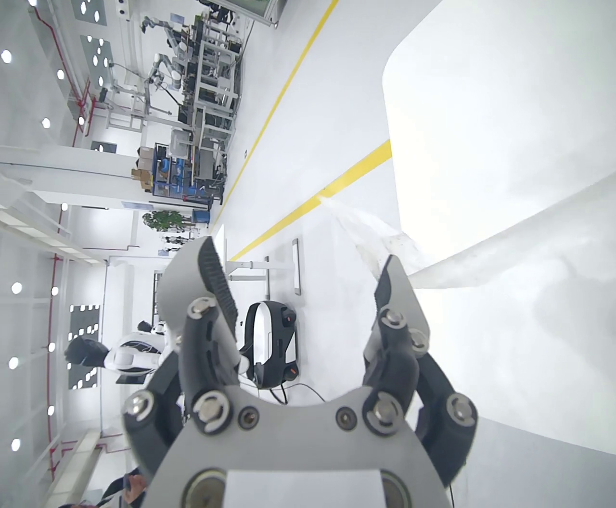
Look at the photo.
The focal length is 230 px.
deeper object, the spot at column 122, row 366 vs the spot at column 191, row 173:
The spot at column 191, row 173
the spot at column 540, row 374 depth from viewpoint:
0.22 m
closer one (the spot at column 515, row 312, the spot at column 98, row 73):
The spot at column 515, row 312
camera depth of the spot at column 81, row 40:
4.35 m
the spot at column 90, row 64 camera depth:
4.78 m
